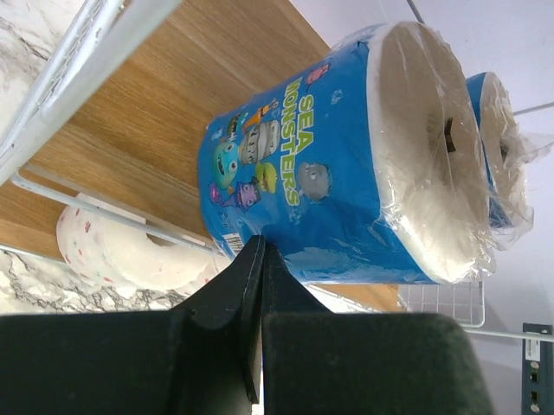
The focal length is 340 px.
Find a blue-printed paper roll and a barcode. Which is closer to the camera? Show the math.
Blue-printed paper roll: pixel (511, 211), depth ≈ 22.2 cm
Barcode: pixel (234, 239), depth ≈ 16.1 cm
Compare the depths: 16.1 < 22.2
Closer to the camera: barcode
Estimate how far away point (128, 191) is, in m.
0.15
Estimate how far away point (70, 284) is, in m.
0.34
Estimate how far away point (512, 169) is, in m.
0.22
